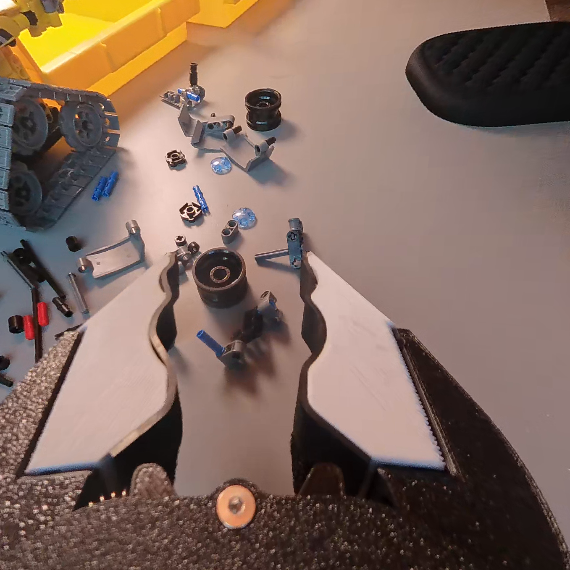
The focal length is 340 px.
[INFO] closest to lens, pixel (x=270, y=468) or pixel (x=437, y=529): Pixel (x=437, y=529)
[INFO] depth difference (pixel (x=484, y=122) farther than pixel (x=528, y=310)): 3.5 in
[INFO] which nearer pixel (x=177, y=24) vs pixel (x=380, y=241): Pixel (x=380, y=241)
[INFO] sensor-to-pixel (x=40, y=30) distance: 8.3 in
